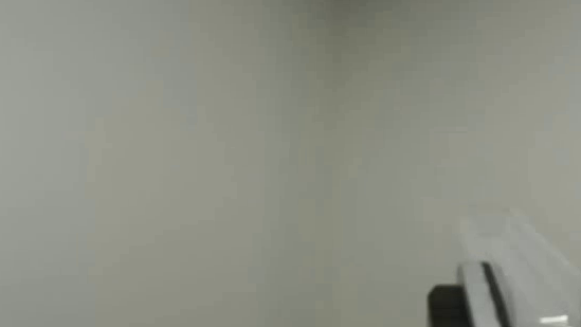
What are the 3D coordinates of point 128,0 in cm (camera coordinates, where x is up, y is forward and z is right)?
(18.1, 92.6, -17.8)

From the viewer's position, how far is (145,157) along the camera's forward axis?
0.89m

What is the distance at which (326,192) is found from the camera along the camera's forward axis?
1.27 m

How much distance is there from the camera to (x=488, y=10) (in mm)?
1237

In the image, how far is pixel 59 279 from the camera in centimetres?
75.2

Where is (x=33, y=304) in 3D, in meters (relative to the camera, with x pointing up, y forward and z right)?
(-0.126, 0.720, -0.225)

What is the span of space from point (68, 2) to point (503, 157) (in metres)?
0.63

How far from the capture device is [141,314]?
0.83 metres

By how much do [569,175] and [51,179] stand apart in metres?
0.68

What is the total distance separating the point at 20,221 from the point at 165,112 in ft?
0.84

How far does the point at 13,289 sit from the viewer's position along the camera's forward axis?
0.71m

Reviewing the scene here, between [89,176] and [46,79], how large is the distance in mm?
100

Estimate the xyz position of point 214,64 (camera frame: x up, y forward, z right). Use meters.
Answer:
(0.128, 1.052, -0.096)

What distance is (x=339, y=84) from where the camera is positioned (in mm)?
1350

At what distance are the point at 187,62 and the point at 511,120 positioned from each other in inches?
18.86

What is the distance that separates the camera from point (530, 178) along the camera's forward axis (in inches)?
42.95

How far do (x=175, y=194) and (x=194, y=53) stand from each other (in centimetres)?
19.7

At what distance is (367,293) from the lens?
46.02 inches
